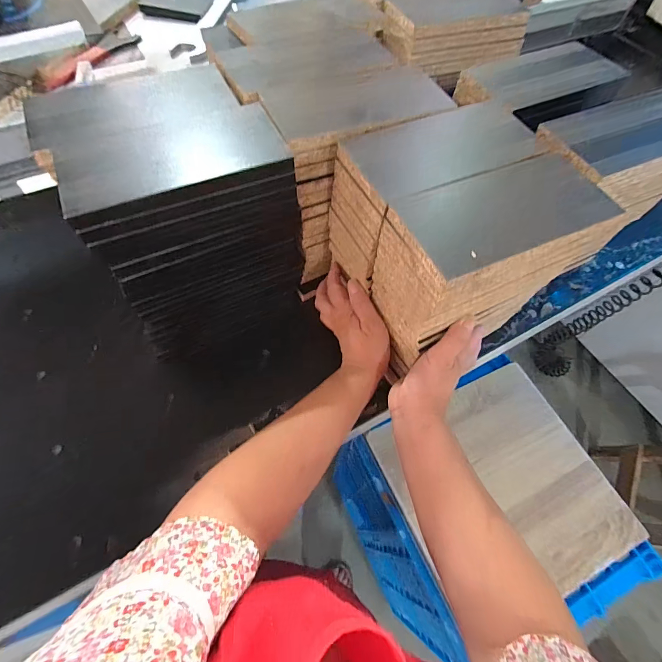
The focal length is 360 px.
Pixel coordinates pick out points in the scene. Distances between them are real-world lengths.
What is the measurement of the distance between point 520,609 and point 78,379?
0.52m

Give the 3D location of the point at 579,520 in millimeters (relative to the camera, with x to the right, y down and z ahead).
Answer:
(443, 337, 638)

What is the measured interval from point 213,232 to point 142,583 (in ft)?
0.96

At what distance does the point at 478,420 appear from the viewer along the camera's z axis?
718mm

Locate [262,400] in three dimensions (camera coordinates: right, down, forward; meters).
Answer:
(-0.103, 0.105, 0.542)

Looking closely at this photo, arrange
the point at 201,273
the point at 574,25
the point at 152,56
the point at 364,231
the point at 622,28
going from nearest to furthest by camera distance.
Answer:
the point at 364,231 < the point at 201,273 < the point at 152,56 < the point at 574,25 < the point at 622,28

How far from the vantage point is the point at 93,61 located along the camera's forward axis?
601 mm

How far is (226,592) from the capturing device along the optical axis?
236mm

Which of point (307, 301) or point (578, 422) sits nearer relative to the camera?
point (307, 301)

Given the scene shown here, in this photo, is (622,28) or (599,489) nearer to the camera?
(599,489)

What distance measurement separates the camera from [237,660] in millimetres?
191

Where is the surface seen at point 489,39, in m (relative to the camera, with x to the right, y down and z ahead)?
(0.228, -0.419, 0.516)

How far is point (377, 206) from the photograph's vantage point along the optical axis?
317 mm

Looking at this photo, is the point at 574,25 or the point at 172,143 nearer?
the point at 172,143

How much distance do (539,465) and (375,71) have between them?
698 millimetres

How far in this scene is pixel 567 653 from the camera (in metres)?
0.26

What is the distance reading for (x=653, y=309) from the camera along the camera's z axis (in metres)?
1.28

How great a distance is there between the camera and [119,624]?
0.610 feet

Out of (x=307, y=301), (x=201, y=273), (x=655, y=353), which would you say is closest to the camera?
(x=201, y=273)

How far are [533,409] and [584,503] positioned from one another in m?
0.18

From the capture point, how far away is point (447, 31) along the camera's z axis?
1.616 ft

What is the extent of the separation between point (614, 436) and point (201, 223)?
6.129ft

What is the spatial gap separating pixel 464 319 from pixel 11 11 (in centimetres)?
61.8
